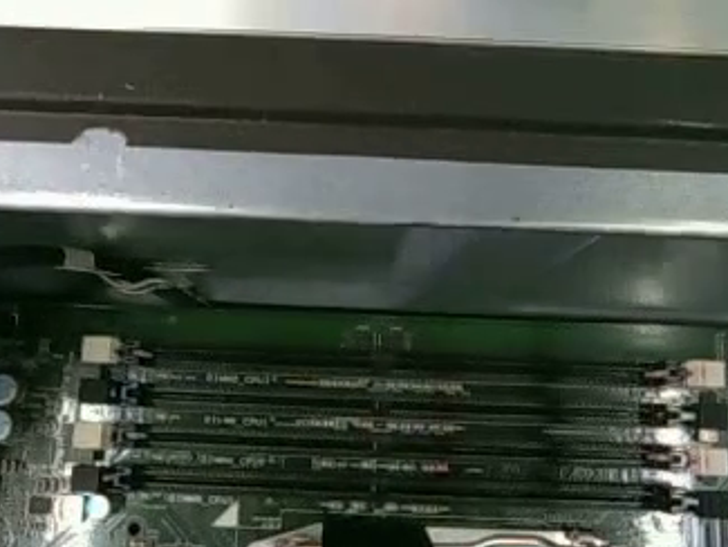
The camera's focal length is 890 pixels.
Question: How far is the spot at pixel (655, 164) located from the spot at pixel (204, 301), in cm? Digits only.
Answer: 16.1

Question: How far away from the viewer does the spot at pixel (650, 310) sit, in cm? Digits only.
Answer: 22.4

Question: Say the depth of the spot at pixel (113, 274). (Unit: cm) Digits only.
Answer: 20.4

